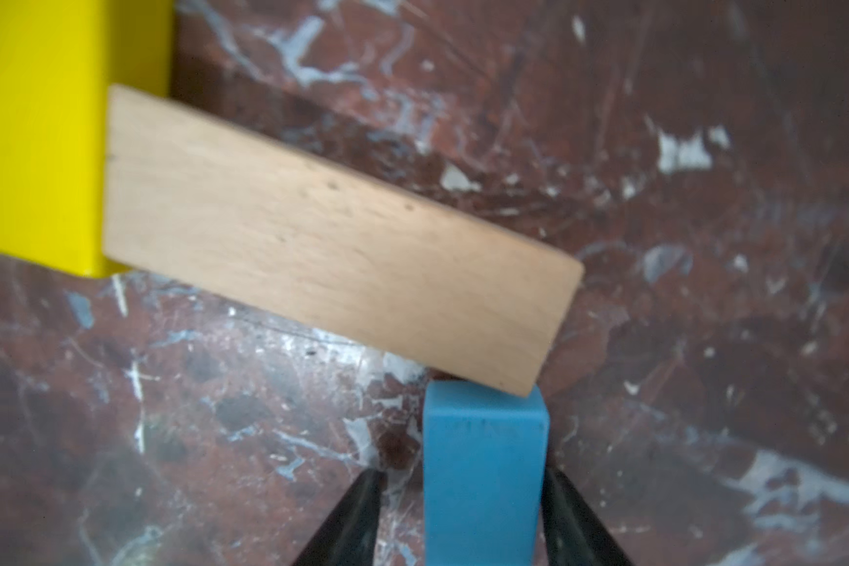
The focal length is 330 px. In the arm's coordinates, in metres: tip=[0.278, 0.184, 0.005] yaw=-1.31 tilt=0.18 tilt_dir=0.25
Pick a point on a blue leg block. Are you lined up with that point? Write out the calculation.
Blue leg block: at (485, 457)
Where the gripper would land: (461, 482)
Offset right in the picture ≈ 0.006 m
Offset up in the picture ≈ 0.018 m
Picture right, in the arm's axes = (cos(yaw), sin(yaw)) = (cos(-1.31), sin(-1.31)) = (0.258, -0.966)
Picture up, in the arm's axes = (-sin(yaw), cos(yaw)) = (0.966, 0.258)
Move = offset right · picture right + offset up · picture up = 0.006 · (0.258, -0.966) + 0.018 · (0.966, 0.258) = (0.019, -0.001) m
New position = tip + move = (0.278, 0.184) + (0.019, -0.001) = (0.297, 0.183) m
Length of the move = √(0.019² + (-0.001)²) = 0.019 m
Lined up (within 0.02 m)? 0.019 < 0.02, so yes
